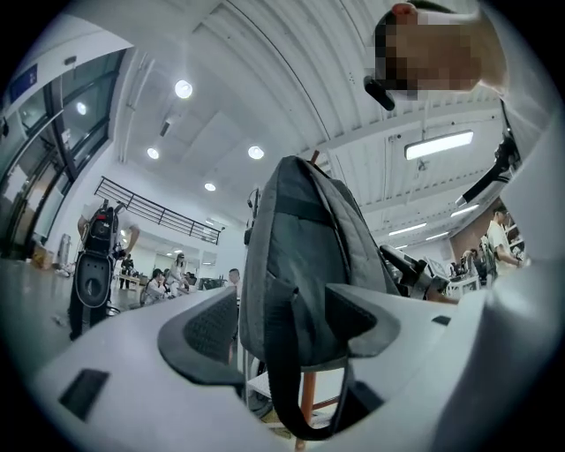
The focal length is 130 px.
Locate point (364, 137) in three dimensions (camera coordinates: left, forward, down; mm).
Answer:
(-890, 1150, -944)

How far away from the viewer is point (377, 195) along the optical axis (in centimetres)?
222.8

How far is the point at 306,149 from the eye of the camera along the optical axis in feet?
5.087

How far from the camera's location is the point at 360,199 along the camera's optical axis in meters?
2.399

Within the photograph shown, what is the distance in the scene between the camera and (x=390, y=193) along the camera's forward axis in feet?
6.983

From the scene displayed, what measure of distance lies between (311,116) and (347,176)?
1.107 meters

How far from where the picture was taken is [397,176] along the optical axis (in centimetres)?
174.3

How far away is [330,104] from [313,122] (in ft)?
0.851

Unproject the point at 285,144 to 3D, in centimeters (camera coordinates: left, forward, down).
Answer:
(-5.0, 149.2, -98.9)

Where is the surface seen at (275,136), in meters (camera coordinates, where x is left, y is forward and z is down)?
(0.066, 1.392, -1.035)

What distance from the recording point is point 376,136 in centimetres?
111.0

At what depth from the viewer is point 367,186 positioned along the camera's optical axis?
2.063 metres

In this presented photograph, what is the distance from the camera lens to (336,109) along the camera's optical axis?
1.060 meters

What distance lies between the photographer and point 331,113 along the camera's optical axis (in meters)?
1.110

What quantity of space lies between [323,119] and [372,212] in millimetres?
2113

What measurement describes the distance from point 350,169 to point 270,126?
4.180ft
